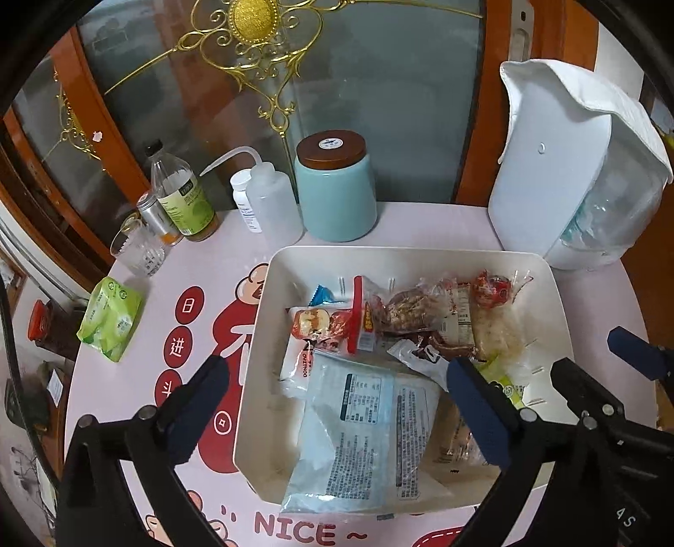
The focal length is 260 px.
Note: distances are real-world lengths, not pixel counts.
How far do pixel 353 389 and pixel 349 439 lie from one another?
45 mm

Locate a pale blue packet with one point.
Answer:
[350, 429]

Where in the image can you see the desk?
[598,303]

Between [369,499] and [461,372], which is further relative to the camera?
[369,499]

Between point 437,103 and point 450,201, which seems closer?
point 437,103

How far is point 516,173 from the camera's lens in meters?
0.24

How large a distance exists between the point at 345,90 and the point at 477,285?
0.31 meters

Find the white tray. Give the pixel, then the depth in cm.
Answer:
[273,270], 26.2 cm

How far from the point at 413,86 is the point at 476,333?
33.3cm

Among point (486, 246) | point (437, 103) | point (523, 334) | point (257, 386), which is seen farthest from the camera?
point (486, 246)

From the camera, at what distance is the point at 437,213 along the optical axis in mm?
390

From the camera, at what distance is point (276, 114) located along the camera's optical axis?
1.043 feet

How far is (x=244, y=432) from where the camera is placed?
18.2 centimetres

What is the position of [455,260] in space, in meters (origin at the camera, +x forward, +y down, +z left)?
(0.256, -0.026, -0.129)

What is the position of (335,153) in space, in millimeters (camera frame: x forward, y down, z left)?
(276, -153, -1)

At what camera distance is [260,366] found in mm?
223

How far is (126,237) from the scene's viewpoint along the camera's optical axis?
14.70 inches

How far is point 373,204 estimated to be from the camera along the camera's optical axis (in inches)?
13.89

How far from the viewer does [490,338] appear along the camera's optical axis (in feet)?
0.78

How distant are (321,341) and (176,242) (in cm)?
36.7
